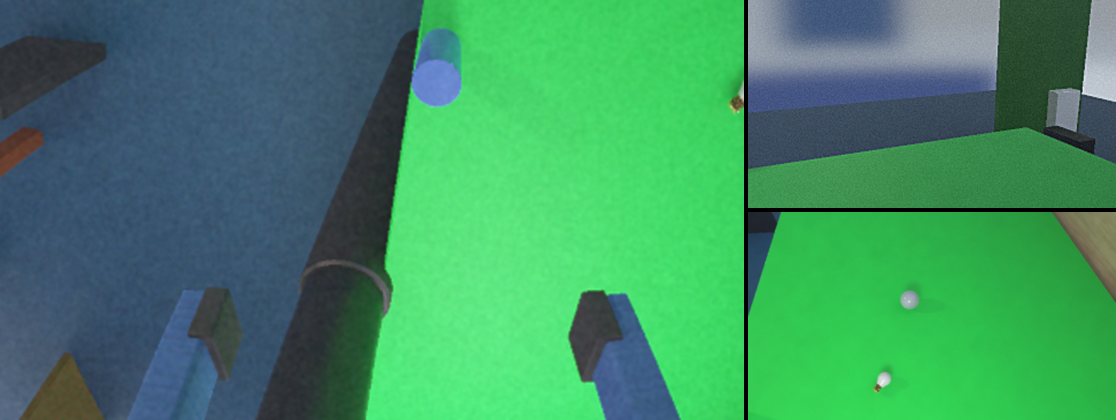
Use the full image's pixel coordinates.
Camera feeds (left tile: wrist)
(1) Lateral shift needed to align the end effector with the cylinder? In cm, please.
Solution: 1.8 centimeters right
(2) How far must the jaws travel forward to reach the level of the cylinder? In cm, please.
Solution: 19.0 centimeters
